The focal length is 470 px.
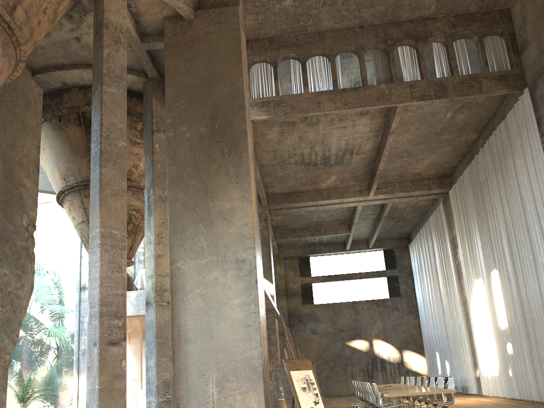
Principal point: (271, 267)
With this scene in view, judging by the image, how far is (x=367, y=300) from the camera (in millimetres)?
29045

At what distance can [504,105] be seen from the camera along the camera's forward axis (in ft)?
48.6

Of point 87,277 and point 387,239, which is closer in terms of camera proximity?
point 87,277

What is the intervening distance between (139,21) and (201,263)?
375 cm

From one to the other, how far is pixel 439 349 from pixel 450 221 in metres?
6.95

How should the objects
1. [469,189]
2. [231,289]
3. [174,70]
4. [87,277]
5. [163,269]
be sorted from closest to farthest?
[231,289] → [174,70] → [163,269] → [87,277] → [469,189]

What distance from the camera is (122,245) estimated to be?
5.31 meters

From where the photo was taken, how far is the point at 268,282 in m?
20.1

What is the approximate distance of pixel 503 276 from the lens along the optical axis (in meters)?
15.6

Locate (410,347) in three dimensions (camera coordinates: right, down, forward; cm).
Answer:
(839, 487, 2819)

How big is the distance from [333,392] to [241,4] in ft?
79.7

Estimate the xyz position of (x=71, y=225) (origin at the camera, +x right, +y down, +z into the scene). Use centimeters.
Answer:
(-2480, -516, 5789)

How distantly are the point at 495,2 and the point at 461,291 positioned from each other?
11.2m

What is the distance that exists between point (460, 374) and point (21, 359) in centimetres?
3882

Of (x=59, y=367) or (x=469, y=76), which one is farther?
(x=59, y=367)

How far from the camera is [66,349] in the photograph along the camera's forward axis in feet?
158

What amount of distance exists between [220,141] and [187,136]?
45 centimetres

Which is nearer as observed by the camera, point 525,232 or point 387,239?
point 525,232

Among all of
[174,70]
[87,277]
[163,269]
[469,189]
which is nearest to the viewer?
[174,70]

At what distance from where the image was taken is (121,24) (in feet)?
19.6

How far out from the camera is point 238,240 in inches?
229

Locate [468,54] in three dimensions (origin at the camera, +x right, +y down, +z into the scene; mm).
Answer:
(7231, -7814, 17152)

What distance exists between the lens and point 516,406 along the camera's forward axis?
13.8 m
